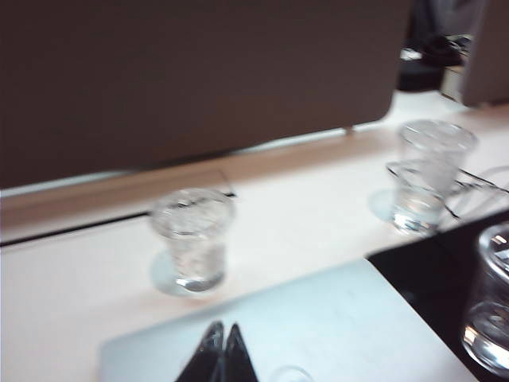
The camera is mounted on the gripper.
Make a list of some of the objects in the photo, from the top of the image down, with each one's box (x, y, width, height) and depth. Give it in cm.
dark desk divider panel: [0, 0, 410, 188]; 56.6 cm
dark desk divider panel: [460, 0, 49, 106]; 88.3 cm
clear glass cup: [393, 120, 84, 115]; 45.2 cm
thin black cable: [386, 162, 123, 58]; 63.8 cm
clear glass cup: [150, 189, 85, 103]; 38.8 cm
black mat: [367, 210, 142, 172]; 46.2 cm
clear glass cup: [461, 221, 48, 156]; 35.1 cm
silver laptop: [100, 259, 376, 123]; 38.5 cm

